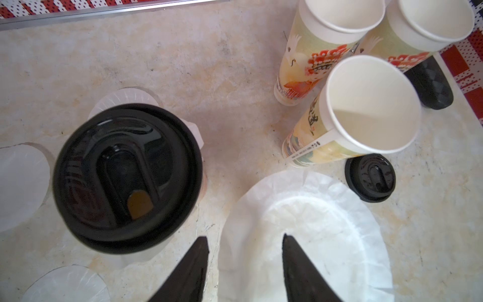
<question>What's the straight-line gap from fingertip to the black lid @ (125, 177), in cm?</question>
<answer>It measures 7.7cm.</answer>
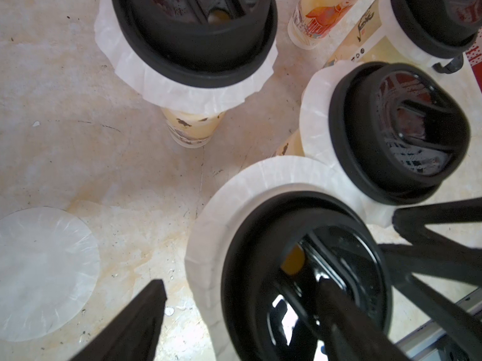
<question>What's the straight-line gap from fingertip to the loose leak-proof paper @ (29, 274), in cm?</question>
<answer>It measures 24.8cm.</answer>
